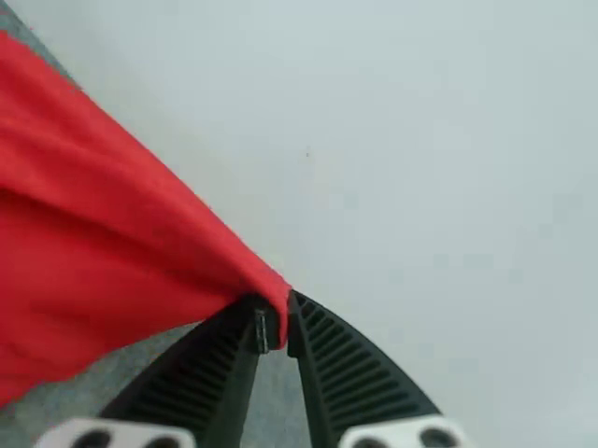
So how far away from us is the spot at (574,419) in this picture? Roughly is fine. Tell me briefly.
That's 51cm.
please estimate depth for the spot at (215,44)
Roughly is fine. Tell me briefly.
Around 32cm.
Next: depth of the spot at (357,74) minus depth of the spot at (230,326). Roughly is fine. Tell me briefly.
Roughly 20cm farther from the camera.
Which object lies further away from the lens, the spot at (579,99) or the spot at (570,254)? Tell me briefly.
The more distant is the spot at (570,254).
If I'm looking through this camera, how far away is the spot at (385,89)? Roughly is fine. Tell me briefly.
The spot at (385,89) sits about 32cm away.
